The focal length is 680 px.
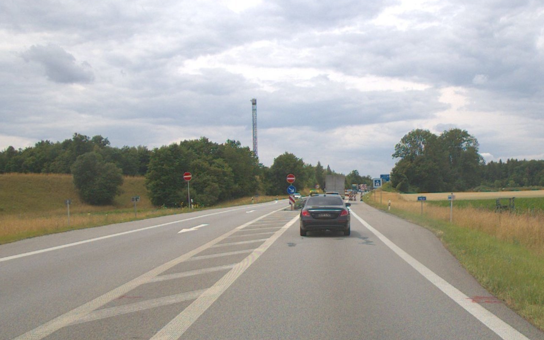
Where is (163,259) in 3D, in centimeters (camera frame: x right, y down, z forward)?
(-246, 195, 1581)

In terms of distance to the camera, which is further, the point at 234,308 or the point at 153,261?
the point at 153,261

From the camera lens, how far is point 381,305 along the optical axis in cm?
925

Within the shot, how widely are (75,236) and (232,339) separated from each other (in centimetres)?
1823

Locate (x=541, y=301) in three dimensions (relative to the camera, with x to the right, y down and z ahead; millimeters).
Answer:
(3611, 1675, 8880)

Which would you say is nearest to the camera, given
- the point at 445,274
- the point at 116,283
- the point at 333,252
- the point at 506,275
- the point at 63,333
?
the point at 63,333

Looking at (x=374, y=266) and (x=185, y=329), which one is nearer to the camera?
(x=185, y=329)

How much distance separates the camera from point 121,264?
14810mm

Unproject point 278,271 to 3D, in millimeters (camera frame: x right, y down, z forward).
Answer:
(119, 1871, 13177)

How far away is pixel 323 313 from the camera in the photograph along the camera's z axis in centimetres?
854

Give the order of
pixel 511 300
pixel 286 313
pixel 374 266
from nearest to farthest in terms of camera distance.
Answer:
pixel 286 313 → pixel 511 300 → pixel 374 266

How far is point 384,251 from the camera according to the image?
708 inches

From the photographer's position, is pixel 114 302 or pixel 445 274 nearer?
pixel 114 302

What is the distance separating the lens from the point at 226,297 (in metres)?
10.0

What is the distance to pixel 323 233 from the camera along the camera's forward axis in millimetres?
25064

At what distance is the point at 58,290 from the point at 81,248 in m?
8.54

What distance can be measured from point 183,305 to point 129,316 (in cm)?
102

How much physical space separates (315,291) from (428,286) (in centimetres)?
198

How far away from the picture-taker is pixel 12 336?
734 cm

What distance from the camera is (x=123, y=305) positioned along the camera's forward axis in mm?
9362

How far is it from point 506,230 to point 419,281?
1504 cm

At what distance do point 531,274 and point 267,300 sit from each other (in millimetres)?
4622

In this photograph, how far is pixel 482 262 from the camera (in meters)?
13.9
